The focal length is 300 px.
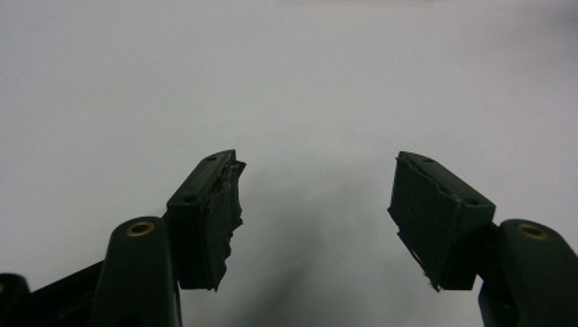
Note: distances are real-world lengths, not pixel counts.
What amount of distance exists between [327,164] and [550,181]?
0.117 meters

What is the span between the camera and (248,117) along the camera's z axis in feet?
0.578

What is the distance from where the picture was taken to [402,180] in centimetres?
9.7

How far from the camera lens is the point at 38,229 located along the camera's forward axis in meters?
0.139

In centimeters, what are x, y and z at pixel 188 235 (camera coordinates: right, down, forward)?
(-2.4, 1.7, 7.1)

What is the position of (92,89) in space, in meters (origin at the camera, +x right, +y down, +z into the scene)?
(-0.126, -0.048, 0.188)

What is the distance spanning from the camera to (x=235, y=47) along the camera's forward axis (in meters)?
0.210

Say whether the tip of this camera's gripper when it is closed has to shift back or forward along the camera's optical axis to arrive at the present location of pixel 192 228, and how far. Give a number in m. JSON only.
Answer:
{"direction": "back", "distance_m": 0.043}

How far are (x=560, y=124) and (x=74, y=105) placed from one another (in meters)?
0.294

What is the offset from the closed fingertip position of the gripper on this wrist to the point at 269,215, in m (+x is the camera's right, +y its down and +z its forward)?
(-0.019, 0.018, 0.030)

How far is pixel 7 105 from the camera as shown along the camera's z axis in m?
0.180

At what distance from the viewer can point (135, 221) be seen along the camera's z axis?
0.070 m

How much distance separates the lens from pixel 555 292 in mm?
52

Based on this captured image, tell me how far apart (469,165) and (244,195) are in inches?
4.78

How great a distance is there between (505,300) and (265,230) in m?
0.097

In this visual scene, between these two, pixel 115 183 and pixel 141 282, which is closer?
pixel 141 282

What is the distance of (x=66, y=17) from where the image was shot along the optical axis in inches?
8.94

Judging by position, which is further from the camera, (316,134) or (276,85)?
(276,85)

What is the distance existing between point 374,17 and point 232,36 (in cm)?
11.1

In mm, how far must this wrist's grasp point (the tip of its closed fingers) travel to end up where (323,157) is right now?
50

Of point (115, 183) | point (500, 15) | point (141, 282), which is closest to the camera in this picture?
point (141, 282)

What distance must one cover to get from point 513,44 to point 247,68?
0.634 feet

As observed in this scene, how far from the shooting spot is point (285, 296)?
0.124 m

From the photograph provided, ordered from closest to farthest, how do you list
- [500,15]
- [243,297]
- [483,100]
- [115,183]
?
[243,297] → [115,183] → [483,100] → [500,15]

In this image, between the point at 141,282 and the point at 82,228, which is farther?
the point at 82,228

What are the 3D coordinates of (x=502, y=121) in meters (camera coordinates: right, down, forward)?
(0.127, -0.025, 0.175)

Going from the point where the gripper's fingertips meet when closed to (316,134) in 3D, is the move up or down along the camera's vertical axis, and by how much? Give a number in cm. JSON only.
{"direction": "up", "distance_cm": 2.4}
